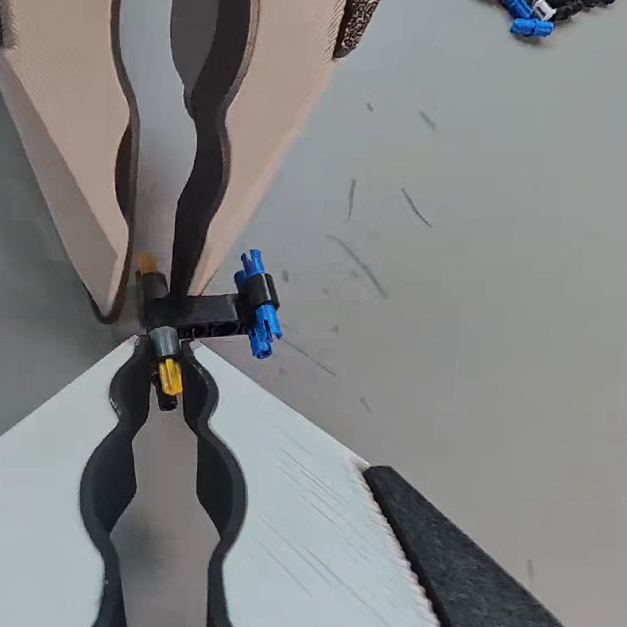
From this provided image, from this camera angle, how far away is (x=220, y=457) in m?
0.097

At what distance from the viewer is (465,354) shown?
0.728ft

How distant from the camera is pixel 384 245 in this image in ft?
0.723

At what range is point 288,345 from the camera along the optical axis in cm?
19.0

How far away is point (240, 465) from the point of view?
94 mm

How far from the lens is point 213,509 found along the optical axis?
4.07 inches

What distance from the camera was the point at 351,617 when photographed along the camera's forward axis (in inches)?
2.83
